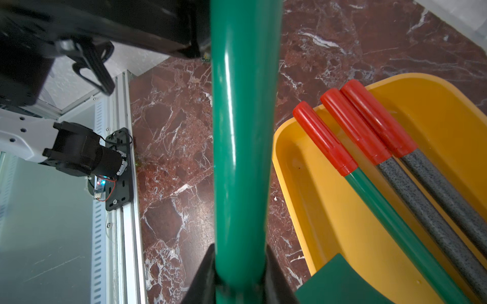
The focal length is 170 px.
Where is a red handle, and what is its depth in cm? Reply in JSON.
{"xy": [308, 119], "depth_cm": 23.9}
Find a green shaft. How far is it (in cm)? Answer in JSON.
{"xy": [421, 258], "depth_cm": 19.5}
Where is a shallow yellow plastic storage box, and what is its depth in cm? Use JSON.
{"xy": [337, 226], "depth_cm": 26.7}
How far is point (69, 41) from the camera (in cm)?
8.6
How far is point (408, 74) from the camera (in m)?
0.241
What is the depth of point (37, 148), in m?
0.272
